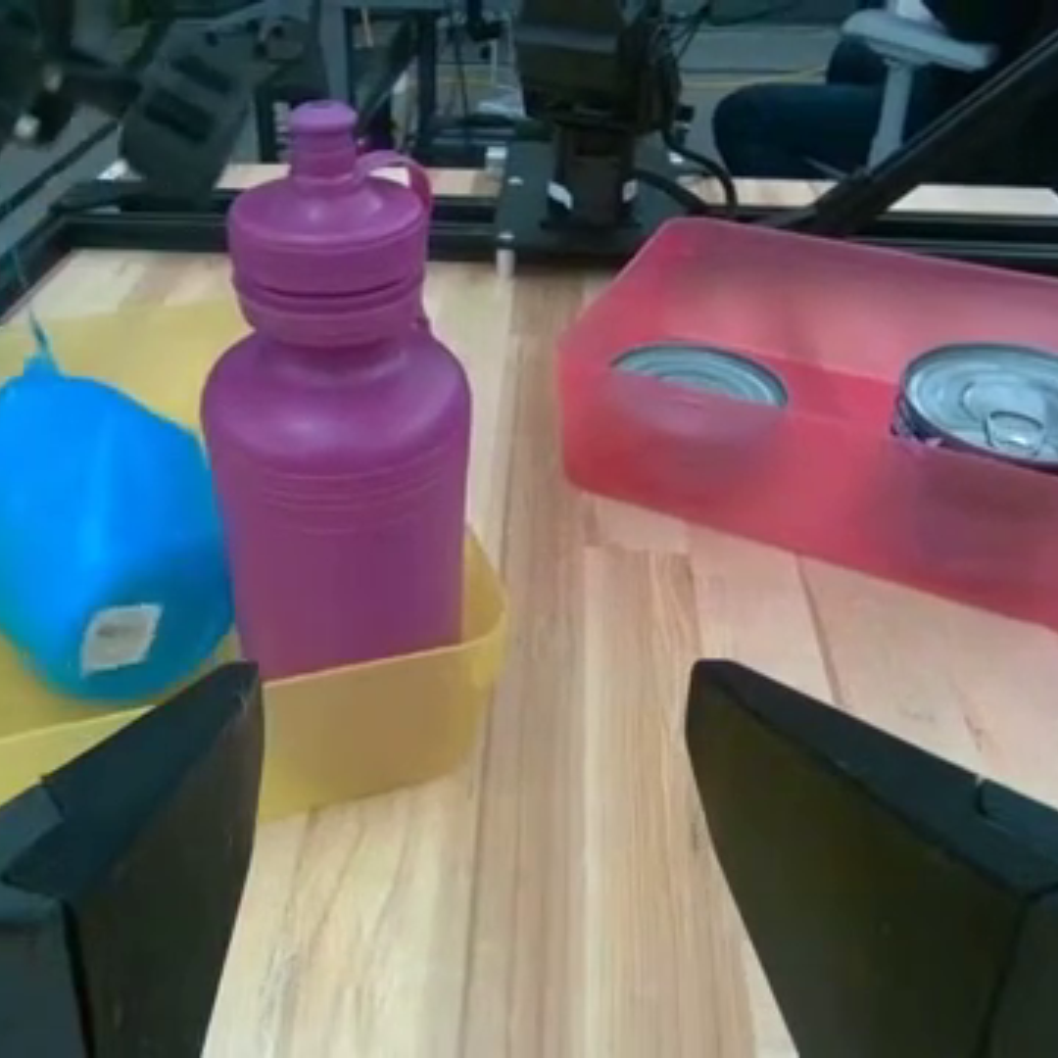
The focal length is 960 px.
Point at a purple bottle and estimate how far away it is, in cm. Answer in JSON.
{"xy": [336, 395], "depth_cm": 23.5}
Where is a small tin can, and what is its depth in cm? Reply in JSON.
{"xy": [1003, 401], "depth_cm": 37.1}
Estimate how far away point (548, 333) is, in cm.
56.3
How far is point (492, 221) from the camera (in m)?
0.676
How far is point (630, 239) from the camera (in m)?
0.615
